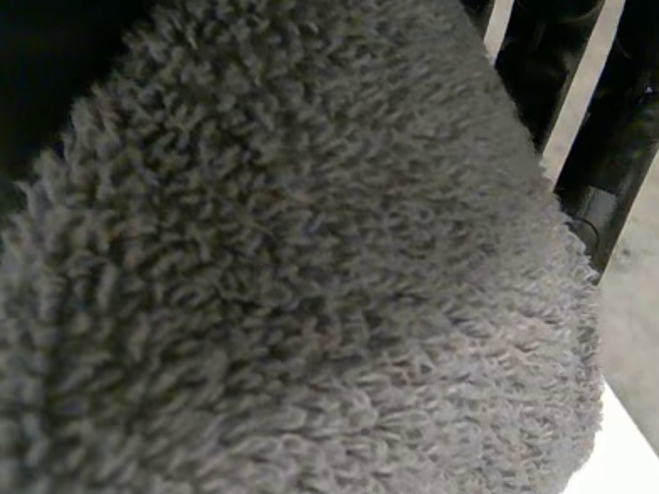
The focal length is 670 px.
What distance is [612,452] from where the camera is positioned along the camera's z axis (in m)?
0.44

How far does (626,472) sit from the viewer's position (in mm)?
438

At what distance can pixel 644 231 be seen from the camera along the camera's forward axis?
1.827ft

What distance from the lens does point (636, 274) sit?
558 millimetres
